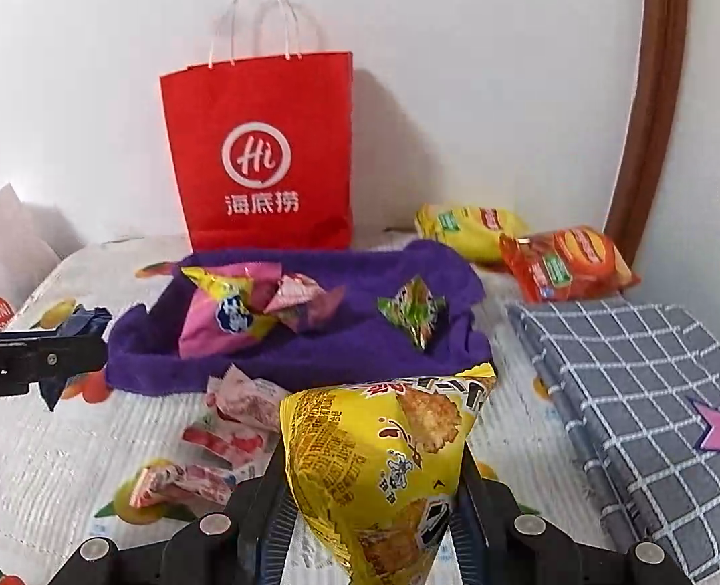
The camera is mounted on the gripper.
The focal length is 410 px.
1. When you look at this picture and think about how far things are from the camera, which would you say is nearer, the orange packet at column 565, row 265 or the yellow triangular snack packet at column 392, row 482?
The yellow triangular snack packet is nearer the lens.
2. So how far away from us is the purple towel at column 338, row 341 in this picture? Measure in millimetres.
The purple towel at column 338, row 341 sits about 409 millimetres away.
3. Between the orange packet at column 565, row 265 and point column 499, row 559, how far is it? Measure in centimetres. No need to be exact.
About 48 centimetres apart.
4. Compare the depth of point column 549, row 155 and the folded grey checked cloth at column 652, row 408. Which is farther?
I'd go with point column 549, row 155.
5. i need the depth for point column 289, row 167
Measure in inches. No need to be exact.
About 19 inches from the camera.
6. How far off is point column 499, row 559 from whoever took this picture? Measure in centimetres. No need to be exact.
It's 6 centimetres away.
